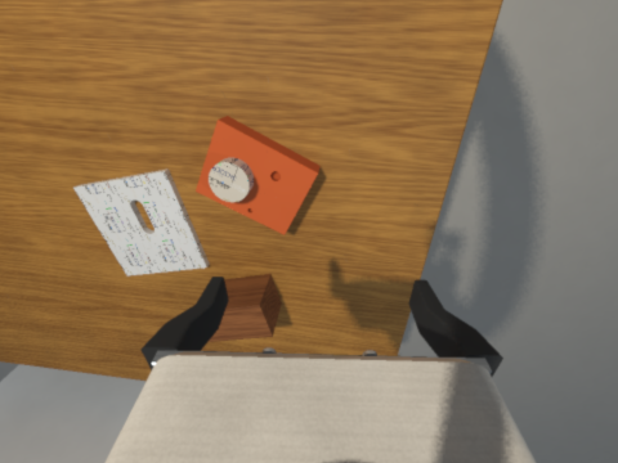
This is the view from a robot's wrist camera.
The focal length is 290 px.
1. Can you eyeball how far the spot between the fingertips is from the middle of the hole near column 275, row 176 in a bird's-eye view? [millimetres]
54
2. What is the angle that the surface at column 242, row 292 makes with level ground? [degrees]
90
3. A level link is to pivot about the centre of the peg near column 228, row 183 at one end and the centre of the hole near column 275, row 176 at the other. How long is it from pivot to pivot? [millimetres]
41
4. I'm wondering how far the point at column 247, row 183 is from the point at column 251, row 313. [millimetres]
150
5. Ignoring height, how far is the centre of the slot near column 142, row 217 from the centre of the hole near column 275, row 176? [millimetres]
177
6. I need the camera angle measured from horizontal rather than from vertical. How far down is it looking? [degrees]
61
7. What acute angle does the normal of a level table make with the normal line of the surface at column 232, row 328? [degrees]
0
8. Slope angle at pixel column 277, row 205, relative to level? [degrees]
0
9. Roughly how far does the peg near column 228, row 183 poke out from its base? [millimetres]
17
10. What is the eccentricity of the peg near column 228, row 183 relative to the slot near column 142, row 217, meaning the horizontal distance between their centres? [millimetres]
138
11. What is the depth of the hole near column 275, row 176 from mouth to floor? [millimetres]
6
